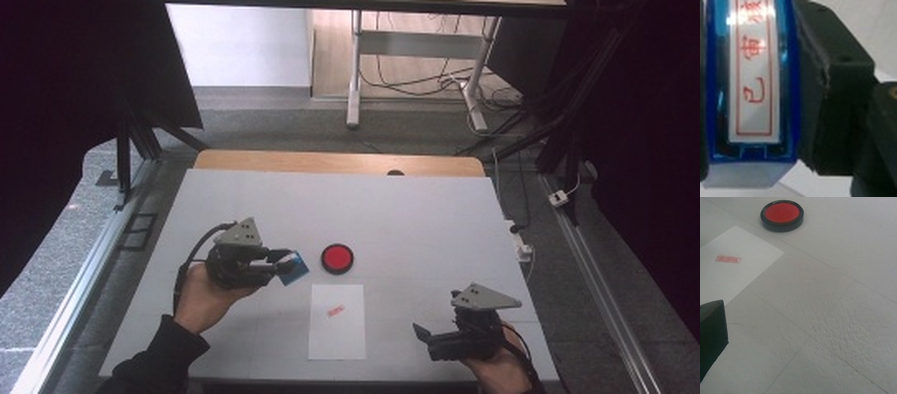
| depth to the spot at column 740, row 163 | 10.1 cm |
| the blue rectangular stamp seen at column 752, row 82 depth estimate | 9.9 cm |
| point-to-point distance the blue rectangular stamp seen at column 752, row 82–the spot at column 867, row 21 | 22.9 cm |
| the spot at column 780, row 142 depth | 10.1 cm |
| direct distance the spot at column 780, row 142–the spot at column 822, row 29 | 2.9 cm |
